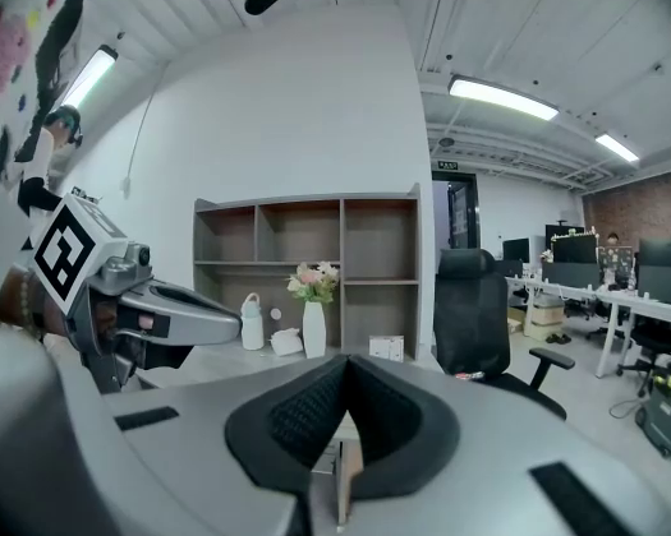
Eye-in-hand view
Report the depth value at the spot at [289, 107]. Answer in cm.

73.7 cm

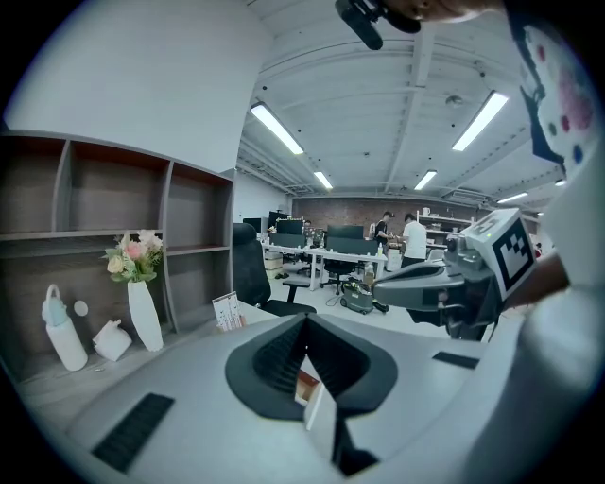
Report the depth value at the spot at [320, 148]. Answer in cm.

272.7 cm

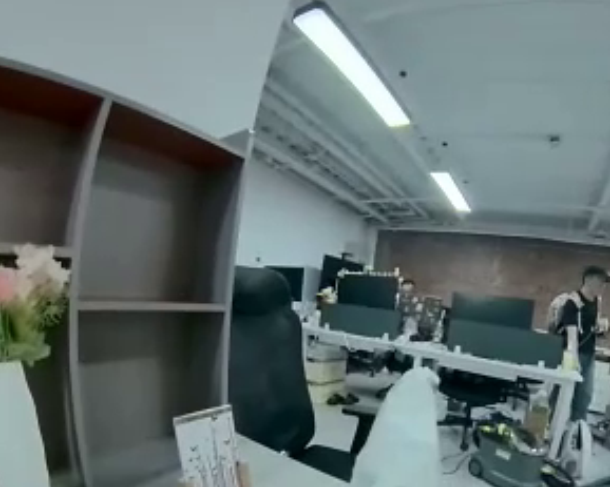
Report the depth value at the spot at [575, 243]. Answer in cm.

372.0 cm

